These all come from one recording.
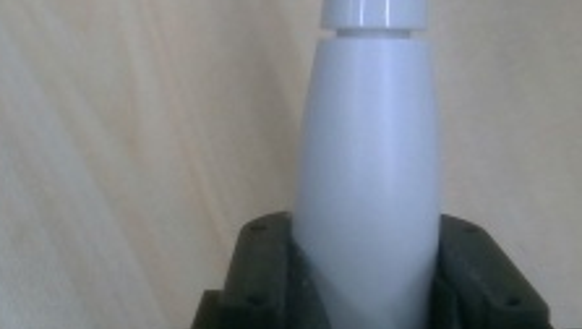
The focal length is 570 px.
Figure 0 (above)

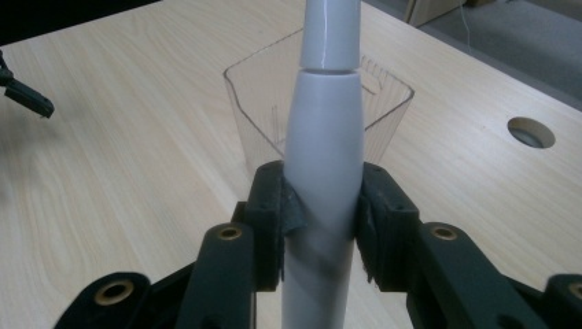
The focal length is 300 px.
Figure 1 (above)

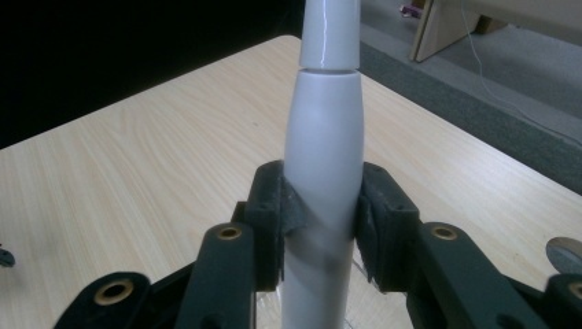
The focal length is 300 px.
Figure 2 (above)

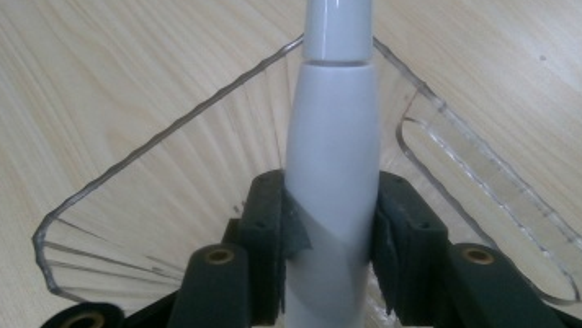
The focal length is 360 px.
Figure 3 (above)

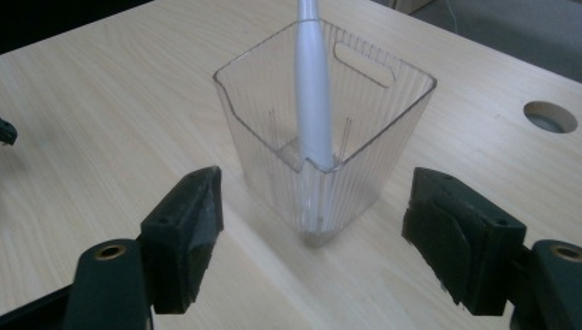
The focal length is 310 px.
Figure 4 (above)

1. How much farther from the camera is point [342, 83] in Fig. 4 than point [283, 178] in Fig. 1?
141 mm
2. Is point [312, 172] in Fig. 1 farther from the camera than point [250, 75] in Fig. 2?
no
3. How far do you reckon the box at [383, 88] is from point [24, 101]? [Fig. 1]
about 338 mm
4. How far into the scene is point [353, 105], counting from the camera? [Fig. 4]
about 238 mm
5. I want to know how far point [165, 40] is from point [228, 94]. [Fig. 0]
about 21 mm
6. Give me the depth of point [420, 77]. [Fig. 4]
about 181 mm
